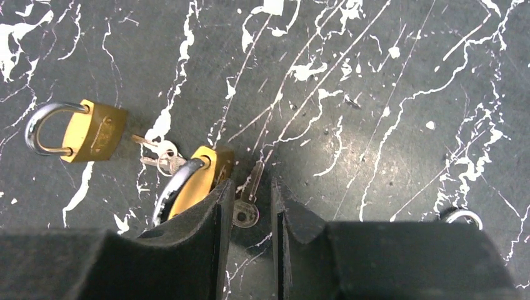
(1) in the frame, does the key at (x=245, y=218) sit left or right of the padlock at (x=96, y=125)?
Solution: Right
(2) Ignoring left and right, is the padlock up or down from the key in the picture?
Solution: Up
